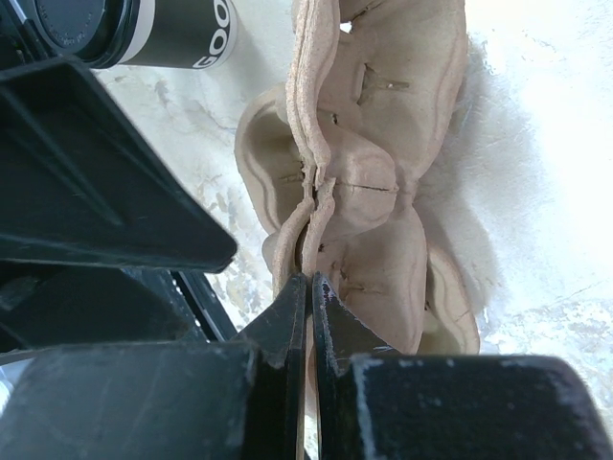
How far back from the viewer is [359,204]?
164 millimetres

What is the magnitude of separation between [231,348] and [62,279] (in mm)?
190

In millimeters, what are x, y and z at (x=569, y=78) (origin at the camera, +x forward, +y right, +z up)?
(214, 147, 91)

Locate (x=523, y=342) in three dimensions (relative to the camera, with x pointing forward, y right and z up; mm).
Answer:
(262, 147, -75)

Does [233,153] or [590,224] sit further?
[233,153]

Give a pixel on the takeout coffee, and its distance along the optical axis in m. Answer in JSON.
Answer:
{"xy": [177, 33], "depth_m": 0.243}

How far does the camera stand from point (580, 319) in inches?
9.54

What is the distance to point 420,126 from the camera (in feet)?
0.627

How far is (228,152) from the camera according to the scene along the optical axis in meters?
0.334

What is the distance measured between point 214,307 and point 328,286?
0.297 m

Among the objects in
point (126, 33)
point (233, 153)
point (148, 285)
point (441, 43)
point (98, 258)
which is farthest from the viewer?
point (148, 285)

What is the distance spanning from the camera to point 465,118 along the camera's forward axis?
0.243 m

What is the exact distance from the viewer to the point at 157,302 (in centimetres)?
19.9

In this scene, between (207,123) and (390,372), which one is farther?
(207,123)

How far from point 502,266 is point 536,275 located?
0.070 ft

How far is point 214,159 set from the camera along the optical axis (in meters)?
0.343

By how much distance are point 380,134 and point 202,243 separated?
11.5 centimetres

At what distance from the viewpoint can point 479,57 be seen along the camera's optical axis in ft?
0.758
